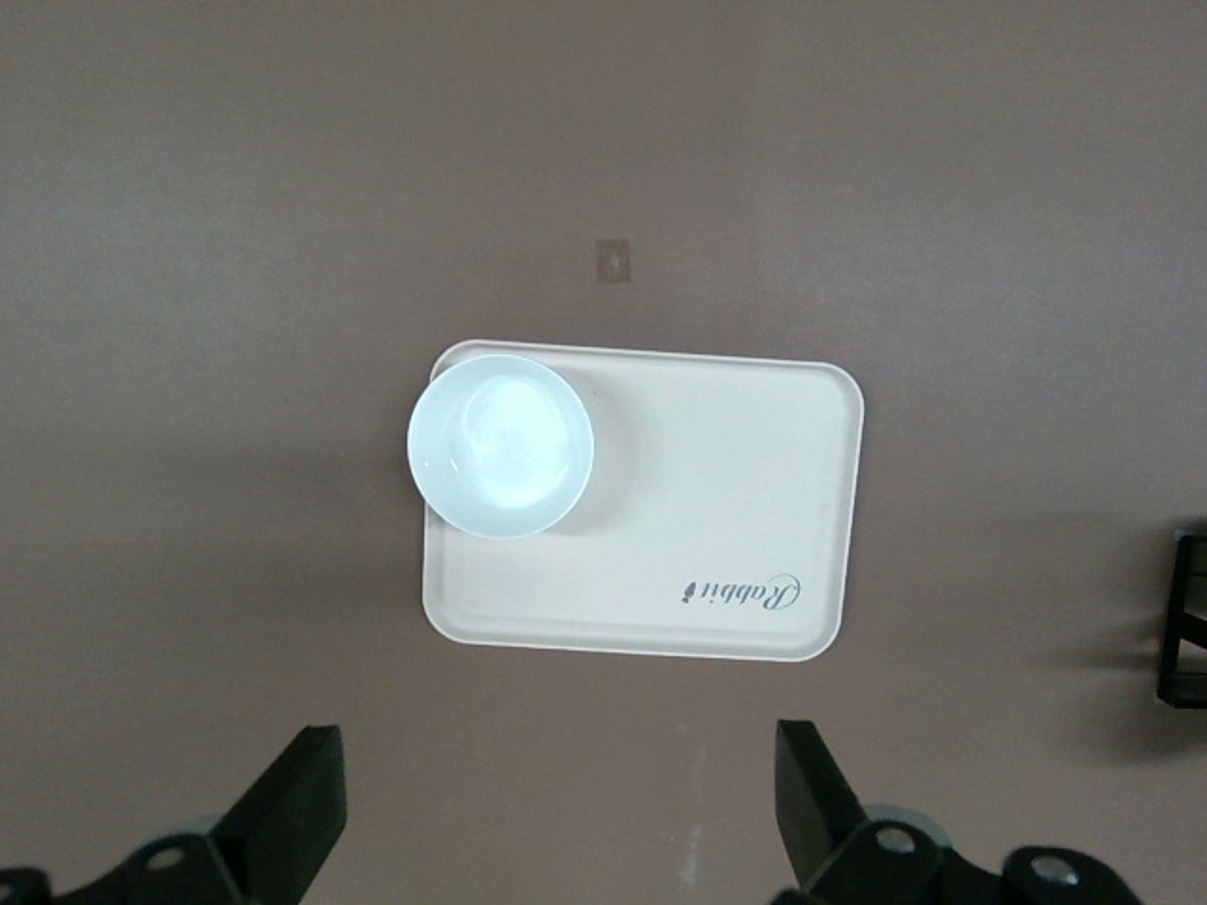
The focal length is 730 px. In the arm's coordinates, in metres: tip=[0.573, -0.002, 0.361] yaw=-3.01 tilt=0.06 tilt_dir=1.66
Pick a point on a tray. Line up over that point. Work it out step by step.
Tray: pixel (702, 545)
Where the gripper would land: (596, 474)
Error right in the picture ≈ 0.076 m
Error up in the picture ≈ -0.053 m
Picture right, in the arm's axes = (cos(yaw), sin(yaw)) = (cos(-3.01), sin(-3.01)) = (-0.991, -0.131)
Picture up, in the arm's axes = (-sin(yaw), cos(yaw)) = (0.131, -0.991)
Move = error right × picture right + error up × picture up = 0.076 × (-0.991, -0.131) + (-0.053) × (0.131, -0.991) = (-0.082, 0.043) m
Target = tip + move = (0.573, -0.002) + (-0.082, 0.043) = (0.491, 0.041) m
Distance to move = √((-0.082)² + 0.043²) = 0.093 m
Lined up to begin with (within 0.02 m)? 0.093 ≥ 0.02, so no
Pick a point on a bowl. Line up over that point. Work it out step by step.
Bowl: pixel (500, 442)
Where the gripper would land: (596, 474)
Error right in the picture ≈ -0.066 m
Error up in the picture ≈ 0.027 m
Picture right, in the arm's axes = (cos(yaw), sin(yaw)) = (cos(-3.01), sin(-3.01)) = (-0.991, -0.131)
Picture up, in the arm's axes = (-sin(yaw), cos(yaw)) = (0.131, -0.991)
Move = error right × picture right + error up × picture up = -0.066 × (-0.991, -0.131) + 0.027 × (0.131, -0.991) = (0.069, -0.018) m
Target = tip + move = (0.573, -0.002) + (0.069, -0.018) = (0.642, -0.020) m
Distance to move = √(0.069² + (-0.018)²) = 0.071 m
Lined up to begin with (within 0.02 m)? 0.071 ≥ 0.02, so no
